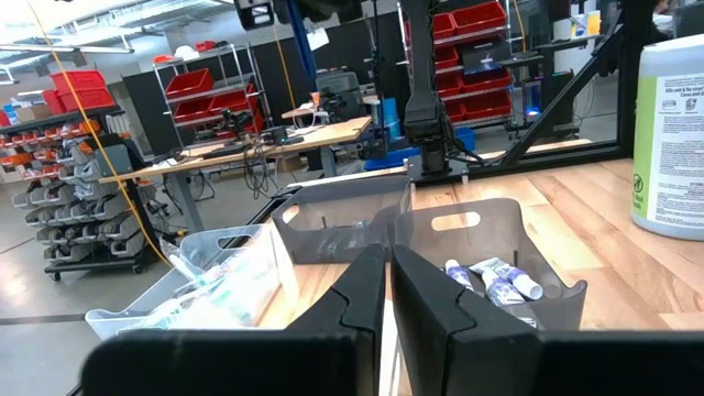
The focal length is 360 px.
Input: What's the spacing between the jaw tips and the dark grey bin at x=485, y=241?
Output: 357 mm
Input: my fingertips and the tall white canister at x=668, y=160: how far apart?
Output: 438 mm
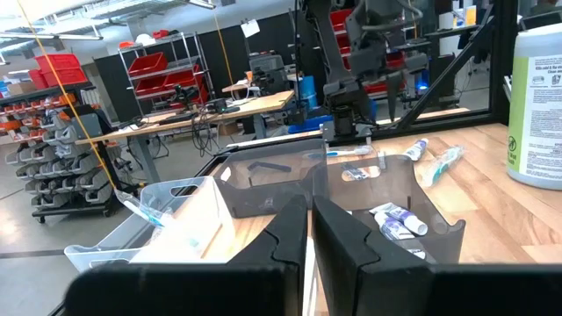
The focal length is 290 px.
Input: What's the spacing between the jaw tips and the small white toothpaste tube at x=400, y=214?
Output: 289 mm
Input: my fingertips and the white cap at x=414, y=224: how far apart?
Output: 273 mm
